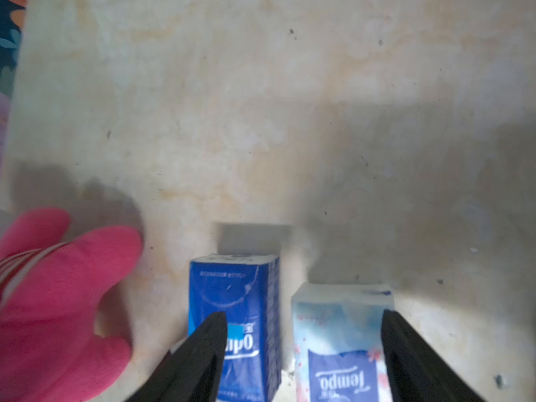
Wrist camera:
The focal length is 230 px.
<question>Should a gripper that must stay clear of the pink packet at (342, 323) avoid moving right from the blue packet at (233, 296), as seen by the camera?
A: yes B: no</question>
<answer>A</answer>
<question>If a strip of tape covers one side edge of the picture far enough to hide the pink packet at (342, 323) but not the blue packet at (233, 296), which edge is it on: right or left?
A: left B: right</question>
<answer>B</answer>
